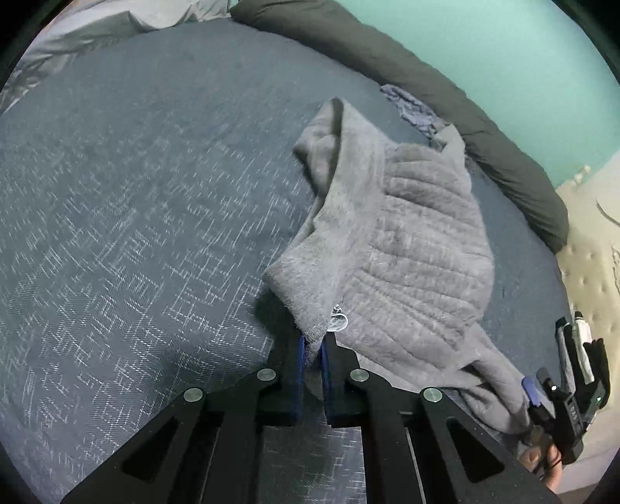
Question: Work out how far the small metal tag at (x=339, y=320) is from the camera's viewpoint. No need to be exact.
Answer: 5 in

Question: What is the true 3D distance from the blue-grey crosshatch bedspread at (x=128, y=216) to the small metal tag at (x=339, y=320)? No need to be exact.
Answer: 7 in

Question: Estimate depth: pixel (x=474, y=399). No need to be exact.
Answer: 7 in

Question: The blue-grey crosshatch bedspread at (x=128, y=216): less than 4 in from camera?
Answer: No

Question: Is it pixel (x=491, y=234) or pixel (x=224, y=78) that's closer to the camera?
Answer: Pixel (x=224, y=78)

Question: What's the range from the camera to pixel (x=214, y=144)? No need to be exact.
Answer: 8 in

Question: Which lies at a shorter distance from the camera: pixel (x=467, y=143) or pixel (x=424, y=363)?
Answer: Pixel (x=424, y=363)

